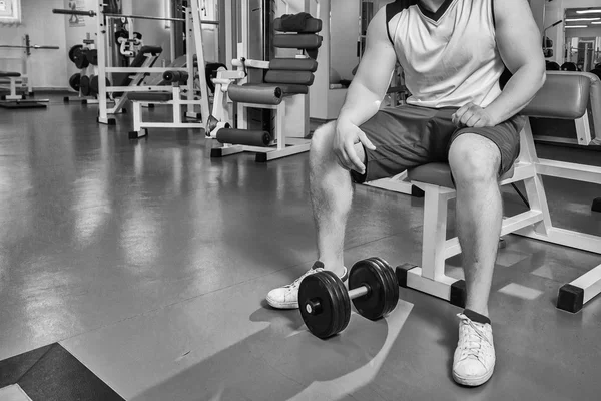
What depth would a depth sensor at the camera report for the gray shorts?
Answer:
Somewhere near 2.82 m.
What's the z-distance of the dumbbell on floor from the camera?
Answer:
I'd say 2.53 m.
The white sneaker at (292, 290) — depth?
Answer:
Maybe 2.84 m.
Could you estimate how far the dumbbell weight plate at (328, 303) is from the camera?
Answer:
2.54 m.
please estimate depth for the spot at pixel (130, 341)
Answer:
It's roughly 2.61 m from the lens.
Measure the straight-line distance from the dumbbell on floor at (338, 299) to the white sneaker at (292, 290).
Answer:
The distance is about 0.33 m.
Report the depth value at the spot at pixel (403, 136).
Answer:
The spot at pixel (403, 136) sits about 2.83 m away.
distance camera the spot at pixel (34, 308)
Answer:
I'd estimate 2.82 m.
